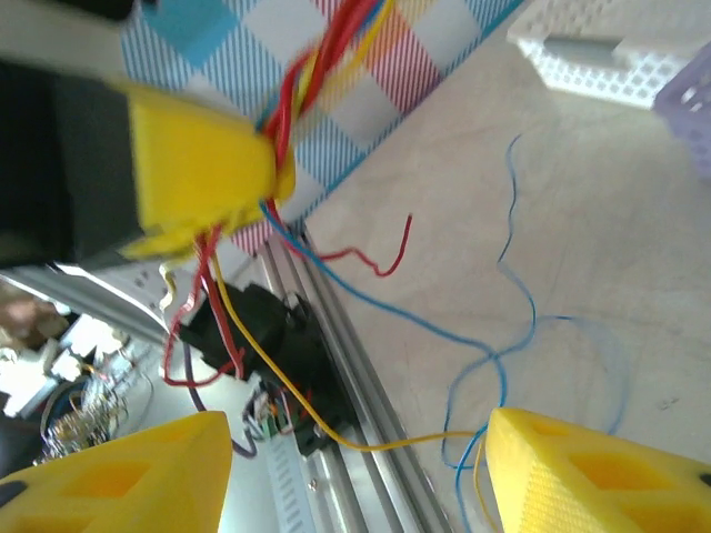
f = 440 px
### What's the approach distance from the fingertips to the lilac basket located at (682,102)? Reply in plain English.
237 millimeters from the fingertips.

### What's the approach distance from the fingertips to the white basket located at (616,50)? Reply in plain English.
304 millimeters from the fingertips.

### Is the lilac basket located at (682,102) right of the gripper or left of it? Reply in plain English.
I'm going with right.

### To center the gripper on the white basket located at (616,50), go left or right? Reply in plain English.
That's right.

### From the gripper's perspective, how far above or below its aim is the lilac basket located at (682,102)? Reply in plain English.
Move 44 millimeters up.

